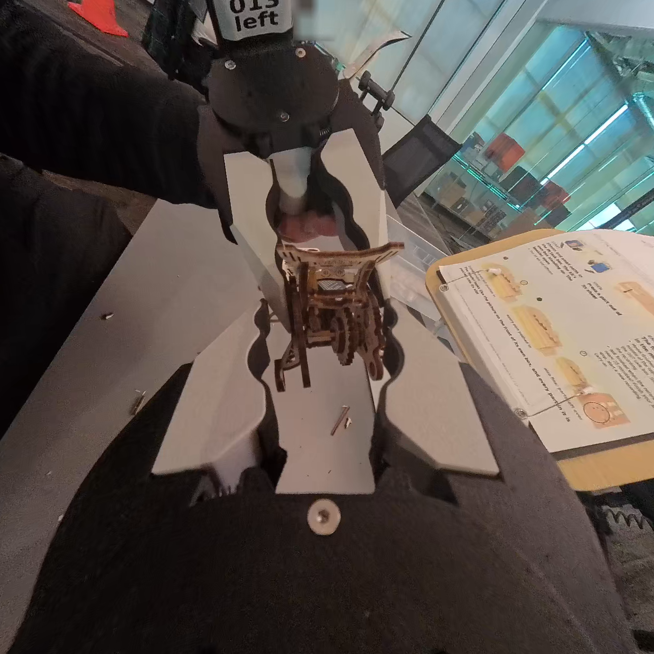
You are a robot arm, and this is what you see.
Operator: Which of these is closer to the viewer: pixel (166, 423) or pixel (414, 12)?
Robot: pixel (166, 423)
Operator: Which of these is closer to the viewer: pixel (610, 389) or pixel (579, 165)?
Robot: pixel (610, 389)
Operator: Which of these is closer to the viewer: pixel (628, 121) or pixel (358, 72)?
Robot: pixel (358, 72)
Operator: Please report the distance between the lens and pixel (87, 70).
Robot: 0.22m
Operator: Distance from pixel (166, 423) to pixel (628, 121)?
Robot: 6.48m
